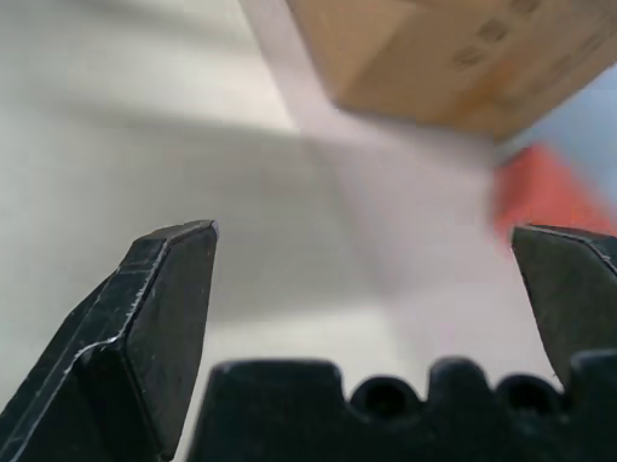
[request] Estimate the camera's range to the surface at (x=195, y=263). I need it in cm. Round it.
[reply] 9 cm.
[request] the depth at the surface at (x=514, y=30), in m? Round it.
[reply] 0.33 m.
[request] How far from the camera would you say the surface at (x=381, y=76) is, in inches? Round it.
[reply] 13 in.
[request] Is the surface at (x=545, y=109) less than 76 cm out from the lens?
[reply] Yes.
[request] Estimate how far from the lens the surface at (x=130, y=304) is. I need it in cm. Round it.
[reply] 6 cm.
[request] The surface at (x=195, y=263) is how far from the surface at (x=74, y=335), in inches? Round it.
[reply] 1 in.
